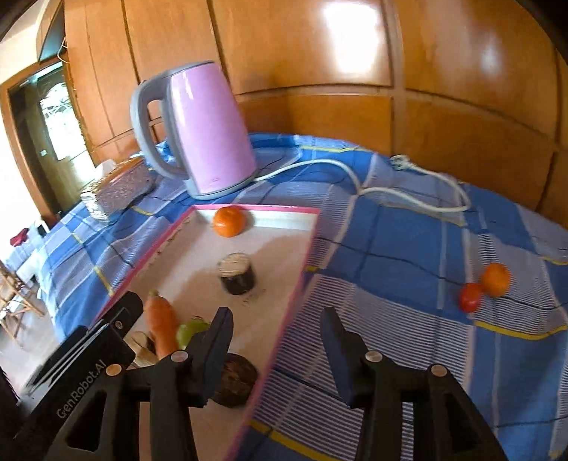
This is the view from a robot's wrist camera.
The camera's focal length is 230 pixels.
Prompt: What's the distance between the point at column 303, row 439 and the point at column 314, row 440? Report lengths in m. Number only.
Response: 0.008

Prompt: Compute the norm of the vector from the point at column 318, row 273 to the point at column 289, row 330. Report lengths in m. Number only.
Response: 0.070

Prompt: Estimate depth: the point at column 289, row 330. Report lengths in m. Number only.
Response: 0.182

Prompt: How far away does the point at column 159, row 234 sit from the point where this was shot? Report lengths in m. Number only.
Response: 0.327

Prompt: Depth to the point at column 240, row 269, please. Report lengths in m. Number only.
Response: 0.206

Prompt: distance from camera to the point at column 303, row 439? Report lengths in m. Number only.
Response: 0.107

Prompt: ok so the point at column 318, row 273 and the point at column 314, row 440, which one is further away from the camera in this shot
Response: point at column 318, row 273

